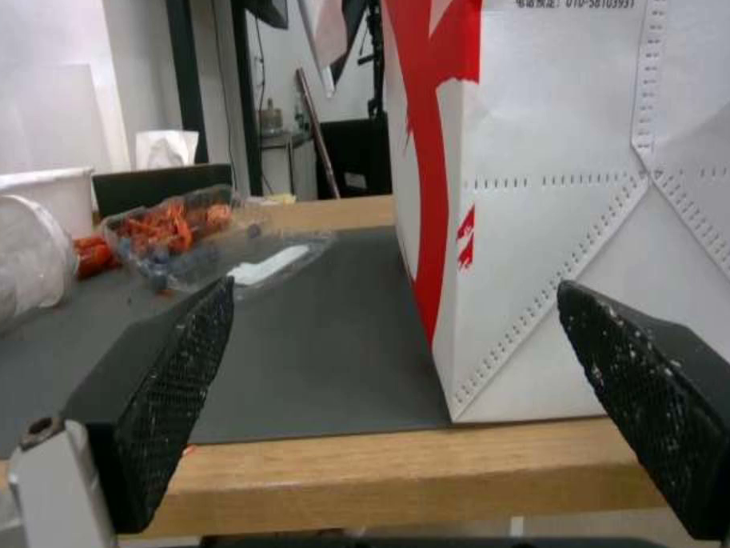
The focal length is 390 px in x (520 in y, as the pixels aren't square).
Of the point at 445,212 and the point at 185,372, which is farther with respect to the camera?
the point at 445,212

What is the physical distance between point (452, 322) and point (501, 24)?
0.331 ft

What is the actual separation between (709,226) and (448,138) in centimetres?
12.4

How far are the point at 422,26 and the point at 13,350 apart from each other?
39.3 cm

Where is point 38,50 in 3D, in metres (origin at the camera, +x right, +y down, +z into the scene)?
(-0.656, -0.338, 0.753)

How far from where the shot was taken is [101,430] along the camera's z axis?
0.067m

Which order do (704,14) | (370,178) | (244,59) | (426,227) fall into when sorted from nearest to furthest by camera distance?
(704,14), (426,227), (244,59), (370,178)

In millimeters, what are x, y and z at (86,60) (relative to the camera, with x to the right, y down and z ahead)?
(-565, -325, 761)

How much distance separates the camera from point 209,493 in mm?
182

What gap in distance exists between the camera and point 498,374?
0.625 ft

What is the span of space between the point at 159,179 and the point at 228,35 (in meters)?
0.711

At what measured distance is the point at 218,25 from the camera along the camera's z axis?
1165mm

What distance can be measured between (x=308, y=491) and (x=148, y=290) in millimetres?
339

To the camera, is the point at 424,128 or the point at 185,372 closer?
the point at 185,372

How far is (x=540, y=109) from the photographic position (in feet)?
0.547

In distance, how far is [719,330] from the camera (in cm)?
18.7

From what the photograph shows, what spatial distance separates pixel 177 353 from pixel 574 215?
168mm

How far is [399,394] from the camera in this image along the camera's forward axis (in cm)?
23.1

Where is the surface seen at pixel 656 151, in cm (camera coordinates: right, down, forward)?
(13.1, -4.1, 17.1)

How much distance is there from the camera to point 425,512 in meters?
0.175

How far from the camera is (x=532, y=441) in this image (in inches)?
7.31

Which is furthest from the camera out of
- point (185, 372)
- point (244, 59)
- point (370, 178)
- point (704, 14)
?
point (370, 178)

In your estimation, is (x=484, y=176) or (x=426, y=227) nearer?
(x=484, y=176)
